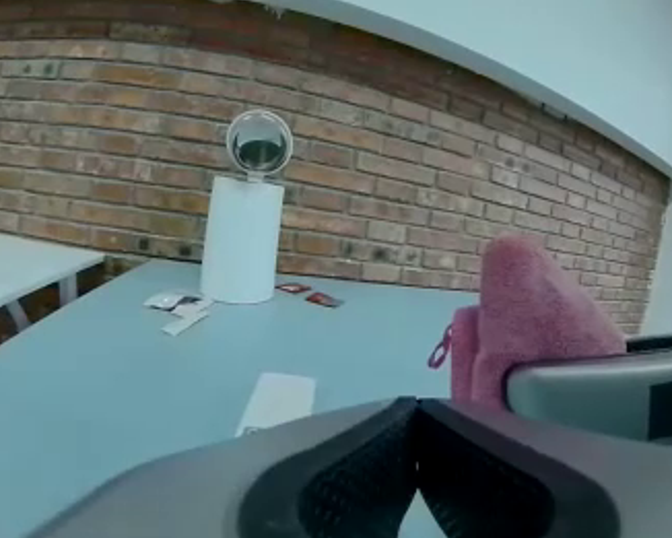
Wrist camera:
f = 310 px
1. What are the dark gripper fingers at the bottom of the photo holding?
The dark fingers don't appear to be holding anything.
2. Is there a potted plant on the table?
No, there is no potted plant on the table.
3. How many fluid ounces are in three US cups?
Three US cups equal 24 US fluid ounces.
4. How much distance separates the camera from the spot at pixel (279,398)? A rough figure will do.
From the lens, the spot at pixel (279,398) is about 291 millimetres away.
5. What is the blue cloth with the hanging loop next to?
The cloth with the loop is pink, not blue, and it is next to a grey device on the right.
